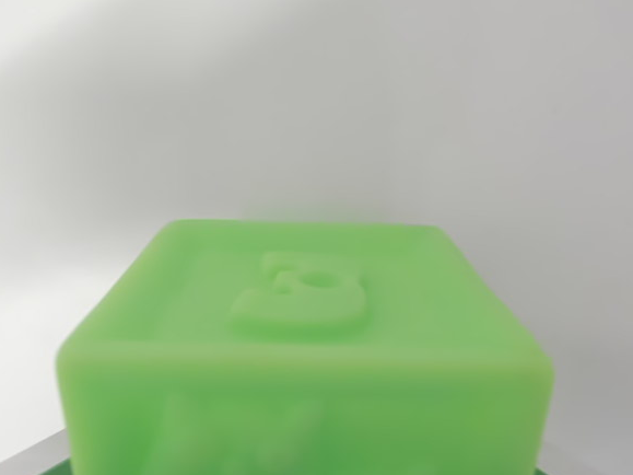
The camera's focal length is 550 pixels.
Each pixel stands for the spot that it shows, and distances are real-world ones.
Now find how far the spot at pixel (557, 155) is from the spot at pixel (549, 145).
0.3cm.
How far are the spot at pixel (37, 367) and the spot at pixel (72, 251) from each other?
3.2cm.
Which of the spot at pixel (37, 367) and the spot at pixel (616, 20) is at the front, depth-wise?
The spot at pixel (616, 20).
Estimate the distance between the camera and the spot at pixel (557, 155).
12.3cm.
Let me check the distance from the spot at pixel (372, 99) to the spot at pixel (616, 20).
5.2cm.
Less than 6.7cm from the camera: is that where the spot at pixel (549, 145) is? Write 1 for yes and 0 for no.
0
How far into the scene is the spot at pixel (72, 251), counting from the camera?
12.9cm.
